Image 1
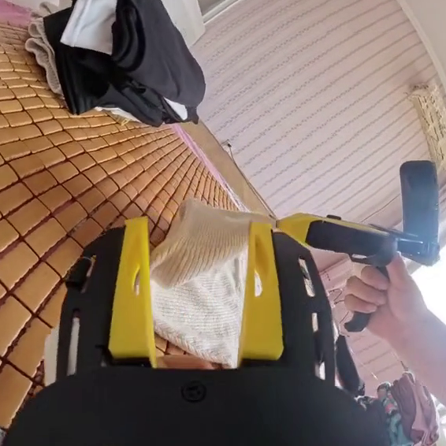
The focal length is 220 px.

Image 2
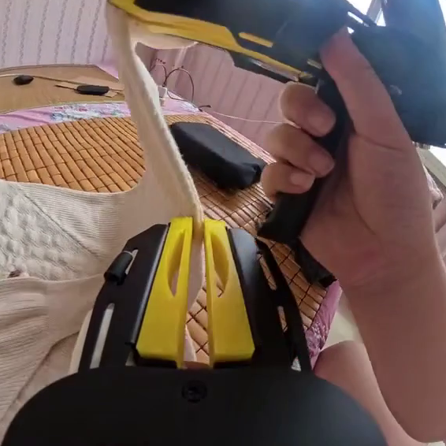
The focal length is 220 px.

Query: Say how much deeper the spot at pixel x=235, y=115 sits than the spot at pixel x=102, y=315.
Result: 1.350 m
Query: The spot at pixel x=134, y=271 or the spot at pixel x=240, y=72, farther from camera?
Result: The spot at pixel x=240, y=72
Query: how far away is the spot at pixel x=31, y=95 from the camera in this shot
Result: 0.560 m
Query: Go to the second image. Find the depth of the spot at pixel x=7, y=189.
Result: 0.276 m
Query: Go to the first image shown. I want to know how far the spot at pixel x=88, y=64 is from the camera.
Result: 0.196 m
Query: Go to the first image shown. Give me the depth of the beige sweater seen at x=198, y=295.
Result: 0.270 m
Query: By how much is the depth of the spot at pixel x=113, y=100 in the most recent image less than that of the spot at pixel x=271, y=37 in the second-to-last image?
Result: 0.515 m
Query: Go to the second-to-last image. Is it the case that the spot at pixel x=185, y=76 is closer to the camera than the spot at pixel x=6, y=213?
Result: Nope
